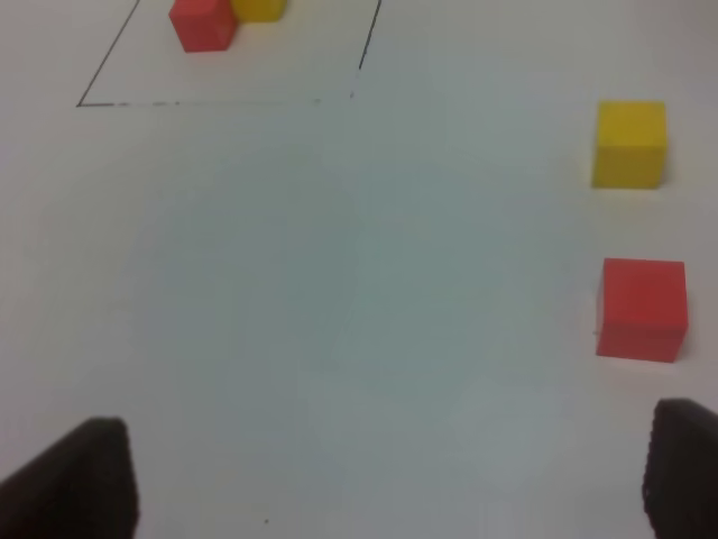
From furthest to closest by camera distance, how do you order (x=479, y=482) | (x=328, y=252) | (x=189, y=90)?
(x=189, y=90) → (x=328, y=252) → (x=479, y=482)

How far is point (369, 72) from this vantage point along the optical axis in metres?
0.526

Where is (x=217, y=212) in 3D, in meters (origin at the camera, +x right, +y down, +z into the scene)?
(-0.096, -0.038, 0.453)

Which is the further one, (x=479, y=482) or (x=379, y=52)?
(x=379, y=52)

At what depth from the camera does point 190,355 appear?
38.6 cm

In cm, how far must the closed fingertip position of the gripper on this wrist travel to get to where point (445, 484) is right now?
22.0

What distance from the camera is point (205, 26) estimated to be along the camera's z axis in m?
0.547

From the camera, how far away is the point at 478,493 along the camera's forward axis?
321mm

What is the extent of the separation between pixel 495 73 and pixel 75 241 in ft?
1.041

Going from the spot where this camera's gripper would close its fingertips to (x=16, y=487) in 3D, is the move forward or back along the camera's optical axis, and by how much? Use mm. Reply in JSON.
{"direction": "back", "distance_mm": 28}

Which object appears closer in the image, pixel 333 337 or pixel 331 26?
pixel 333 337

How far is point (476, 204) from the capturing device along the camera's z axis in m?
0.430

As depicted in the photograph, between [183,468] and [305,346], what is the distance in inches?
3.50

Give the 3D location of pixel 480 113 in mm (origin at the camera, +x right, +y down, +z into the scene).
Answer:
(84, -110, 482)

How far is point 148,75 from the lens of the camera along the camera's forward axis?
556mm

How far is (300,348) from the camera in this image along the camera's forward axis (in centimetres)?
38.0

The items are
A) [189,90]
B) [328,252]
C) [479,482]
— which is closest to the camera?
[479,482]

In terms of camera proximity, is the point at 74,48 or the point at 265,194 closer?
the point at 265,194

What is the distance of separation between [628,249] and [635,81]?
153 millimetres

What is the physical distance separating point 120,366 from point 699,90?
0.413 m

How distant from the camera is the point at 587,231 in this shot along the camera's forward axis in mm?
407

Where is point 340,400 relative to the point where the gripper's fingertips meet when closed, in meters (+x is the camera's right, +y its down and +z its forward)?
(-0.013, 0.038, 0.238)

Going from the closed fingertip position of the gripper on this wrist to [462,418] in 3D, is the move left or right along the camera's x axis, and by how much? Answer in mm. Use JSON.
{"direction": "right", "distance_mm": 48}

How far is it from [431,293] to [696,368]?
0.140 meters

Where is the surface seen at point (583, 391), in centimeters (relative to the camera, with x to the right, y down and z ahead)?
(11.2, 6.1, 34.5)

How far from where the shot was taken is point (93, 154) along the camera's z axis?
0.503 metres

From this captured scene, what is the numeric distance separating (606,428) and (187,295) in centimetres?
24.4
